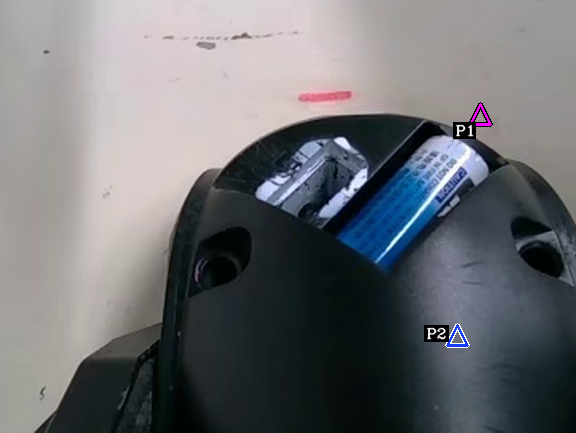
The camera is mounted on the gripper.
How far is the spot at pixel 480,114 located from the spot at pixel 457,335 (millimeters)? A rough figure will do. 72
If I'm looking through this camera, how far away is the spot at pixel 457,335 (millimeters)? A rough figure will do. 75
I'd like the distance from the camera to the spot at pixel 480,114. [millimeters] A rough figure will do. 134
